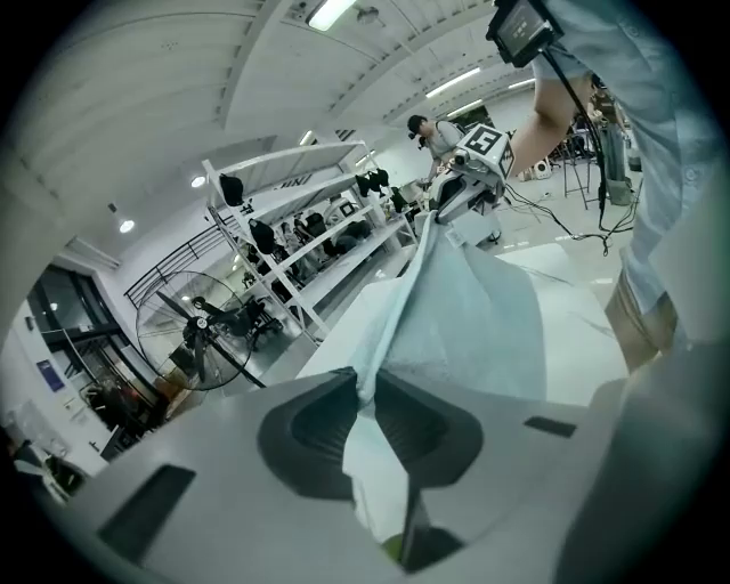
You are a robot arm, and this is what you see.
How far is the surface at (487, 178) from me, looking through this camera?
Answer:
about 22.2 centimetres
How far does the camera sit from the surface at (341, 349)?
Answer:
about 48.1 centimetres
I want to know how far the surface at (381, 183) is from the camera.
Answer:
about 204.6 centimetres
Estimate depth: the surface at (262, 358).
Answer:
about 185.7 centimetres
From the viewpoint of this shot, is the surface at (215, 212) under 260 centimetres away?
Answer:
yep
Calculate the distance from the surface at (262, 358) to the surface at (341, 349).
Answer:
about 194.5 centimetres
